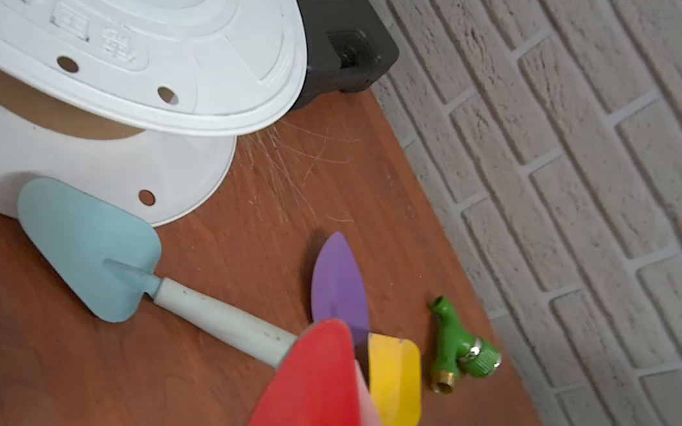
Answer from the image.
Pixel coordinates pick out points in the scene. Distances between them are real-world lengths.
Operator: How much distance lies between the point at (251, 293) and the point at (39, 174), point to point?
Robot: 6.5 in
Operator: What depth would a depth sensor at the camera report for the point at (465, 2)?
Robot: 25.1 in
Operator: Figure out the depth difference between the point at (251, 293) and the closer point at (74, 88)
Robot: 5.9 in
Operator: Estimate depth: the point at (39, 174).
Robot: 9.5 in
Operator: please estimate depth for the point at (151, 258)
Robot: 10.5 in
Operator: Depth difference? the point at (330, 115) vs. the point at (219, 215).
Robot: 7.6 in
